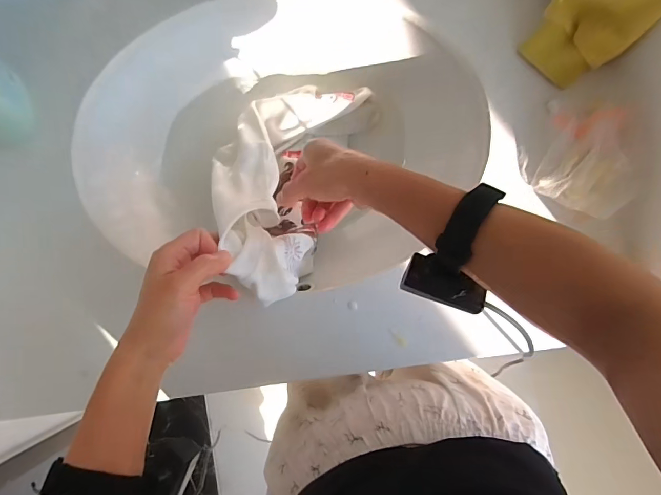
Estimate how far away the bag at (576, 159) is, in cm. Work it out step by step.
Edge pixels: (595, 106), (595, 219)
True size ≈ 12.5 cm
Size in the image = 219 - 106 = 113 px
Focal length ≈ 410 px
Depth = focal length × true size / size in the image = 410 × 12.5 / 113 = 45.4 cm
